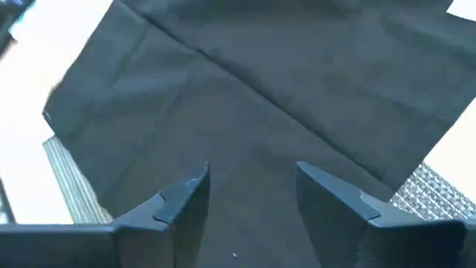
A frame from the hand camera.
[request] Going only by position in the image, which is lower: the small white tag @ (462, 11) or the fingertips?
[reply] the fingertips
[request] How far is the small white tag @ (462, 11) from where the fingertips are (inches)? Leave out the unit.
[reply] 9.4
